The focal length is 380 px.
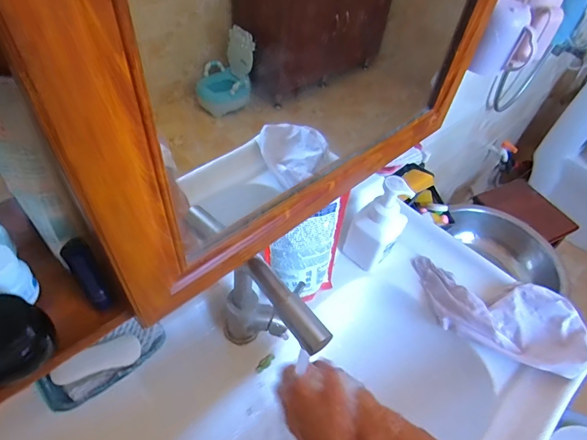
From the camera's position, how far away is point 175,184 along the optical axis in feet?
2.01

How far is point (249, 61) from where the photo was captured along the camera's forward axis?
2266 millimetres

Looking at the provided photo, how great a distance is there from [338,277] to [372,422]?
306mm

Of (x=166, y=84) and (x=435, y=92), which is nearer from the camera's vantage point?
(x=435, y=92)

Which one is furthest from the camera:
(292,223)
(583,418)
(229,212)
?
(583,418)

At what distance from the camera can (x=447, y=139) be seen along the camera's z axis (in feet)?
4.18

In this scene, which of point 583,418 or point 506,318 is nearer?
point 506,318

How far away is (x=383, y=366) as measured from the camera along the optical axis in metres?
0.66

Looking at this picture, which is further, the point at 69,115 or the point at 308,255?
the point at 308,255

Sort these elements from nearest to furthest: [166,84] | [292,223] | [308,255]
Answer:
1. [292,223]
2. [308,255]
3. [166,84]

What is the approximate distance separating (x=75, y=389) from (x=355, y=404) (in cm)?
30.1

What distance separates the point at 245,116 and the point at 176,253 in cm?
227.3

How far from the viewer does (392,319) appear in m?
0.67

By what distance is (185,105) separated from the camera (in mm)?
2371

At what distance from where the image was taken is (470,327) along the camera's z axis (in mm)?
606

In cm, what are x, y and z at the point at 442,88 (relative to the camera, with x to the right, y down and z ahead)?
(18.4, -16.2, 47.0)

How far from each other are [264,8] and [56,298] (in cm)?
219.5

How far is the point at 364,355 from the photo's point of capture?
671 millimetres

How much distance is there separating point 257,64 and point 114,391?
214.1 cm

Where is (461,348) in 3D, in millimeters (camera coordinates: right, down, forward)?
(270, 207, 611)

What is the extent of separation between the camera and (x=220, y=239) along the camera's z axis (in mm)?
325

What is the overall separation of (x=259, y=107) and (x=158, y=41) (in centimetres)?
68.6

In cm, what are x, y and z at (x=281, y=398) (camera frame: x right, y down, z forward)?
(-1.4, 21.5, 45.7)
